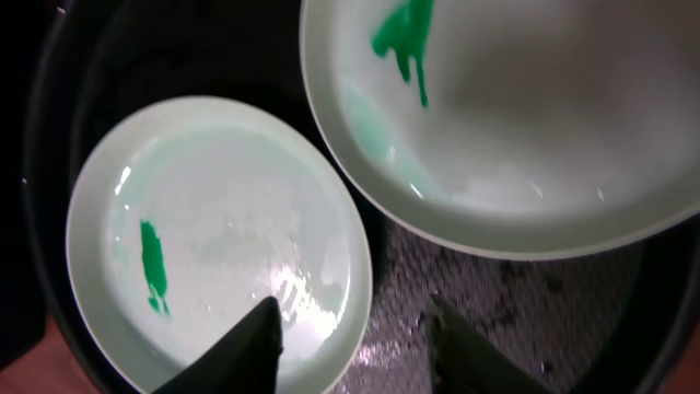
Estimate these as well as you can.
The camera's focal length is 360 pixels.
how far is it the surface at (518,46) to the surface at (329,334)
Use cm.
17.0 centimeters.

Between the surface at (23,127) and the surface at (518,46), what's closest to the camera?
The surface at (518,46).

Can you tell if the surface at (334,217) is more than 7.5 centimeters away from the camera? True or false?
True.

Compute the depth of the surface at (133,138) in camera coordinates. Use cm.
20.8 centimeters.

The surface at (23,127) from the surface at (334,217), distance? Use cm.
20.3 centimeters.

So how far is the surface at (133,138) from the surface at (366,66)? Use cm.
14.3 centimeters.

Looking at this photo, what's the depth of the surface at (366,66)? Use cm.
17.2 centimeters.

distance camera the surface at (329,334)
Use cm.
19.3 centimeters.

